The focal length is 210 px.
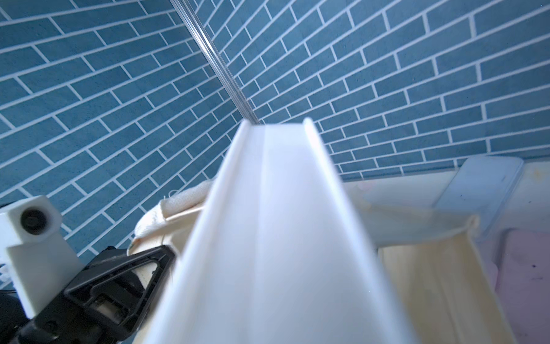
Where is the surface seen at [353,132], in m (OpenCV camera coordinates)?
(0.242, -0.112, 0.636)

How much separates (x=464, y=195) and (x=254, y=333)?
1.702 feet

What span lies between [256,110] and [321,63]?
306mm

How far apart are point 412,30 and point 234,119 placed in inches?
22.49

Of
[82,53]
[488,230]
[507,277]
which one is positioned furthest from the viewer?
[82,53]

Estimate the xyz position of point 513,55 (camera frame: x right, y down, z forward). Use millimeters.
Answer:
(435, -197, 379)

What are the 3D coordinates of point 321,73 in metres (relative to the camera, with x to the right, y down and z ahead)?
(0.130, -0.252, 0.580)

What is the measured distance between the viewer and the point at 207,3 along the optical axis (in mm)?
636

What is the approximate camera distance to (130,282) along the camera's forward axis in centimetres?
18.5

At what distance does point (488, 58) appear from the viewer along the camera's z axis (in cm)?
39.8

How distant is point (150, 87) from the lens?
23.30 inches

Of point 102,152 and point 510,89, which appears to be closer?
point 510,89

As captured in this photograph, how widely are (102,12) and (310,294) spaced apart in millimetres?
758

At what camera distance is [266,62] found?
0.651m

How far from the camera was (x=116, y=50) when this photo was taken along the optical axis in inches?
21.39

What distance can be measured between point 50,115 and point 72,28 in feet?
0.649

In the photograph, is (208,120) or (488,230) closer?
(488,230)

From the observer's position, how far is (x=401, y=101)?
517 mm

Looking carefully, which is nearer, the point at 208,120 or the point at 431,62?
the point at 431,62

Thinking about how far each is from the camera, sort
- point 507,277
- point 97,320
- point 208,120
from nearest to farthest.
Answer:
point 97,320, point 507,277, point 208,120

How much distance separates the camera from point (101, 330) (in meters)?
0.174

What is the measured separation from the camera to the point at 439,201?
430mm

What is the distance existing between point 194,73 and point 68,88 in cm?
32.2
